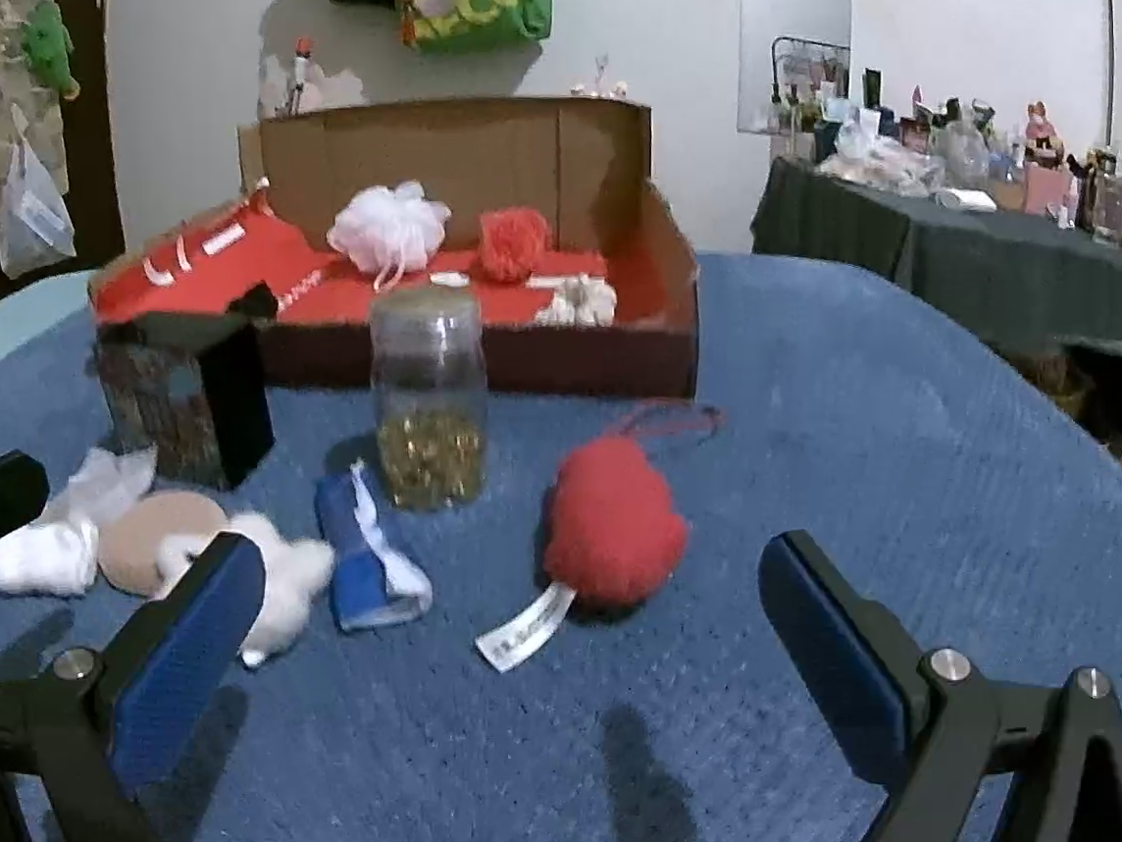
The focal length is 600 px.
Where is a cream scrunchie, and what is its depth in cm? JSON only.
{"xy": [580, 302], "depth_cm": 32.5}
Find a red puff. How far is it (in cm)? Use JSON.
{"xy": [514, 241], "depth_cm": 44.2}
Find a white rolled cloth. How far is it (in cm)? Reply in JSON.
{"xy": [43, 557], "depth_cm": 16.1}
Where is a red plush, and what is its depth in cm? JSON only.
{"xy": [612, 535], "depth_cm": 17.1}
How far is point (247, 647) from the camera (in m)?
0.147
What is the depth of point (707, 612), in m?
0.171
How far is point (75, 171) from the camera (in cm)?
128.5
